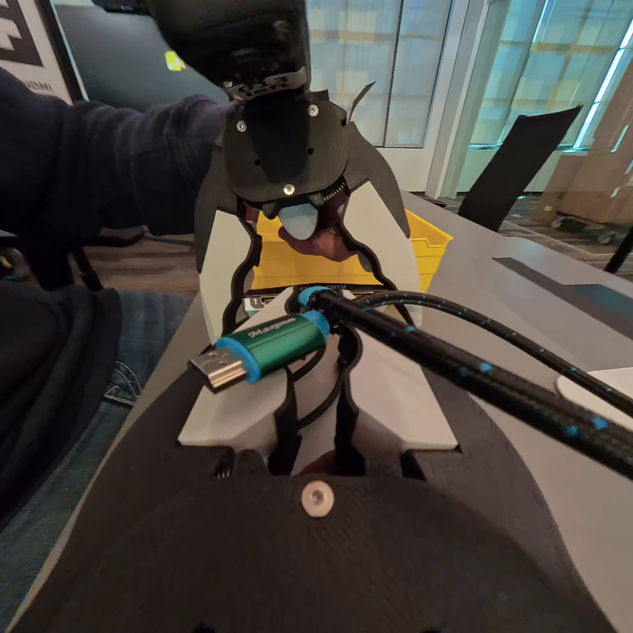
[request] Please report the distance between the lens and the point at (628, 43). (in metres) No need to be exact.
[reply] 3.88
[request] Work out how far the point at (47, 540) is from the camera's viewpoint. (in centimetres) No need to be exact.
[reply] 19
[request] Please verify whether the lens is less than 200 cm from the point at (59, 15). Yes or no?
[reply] no
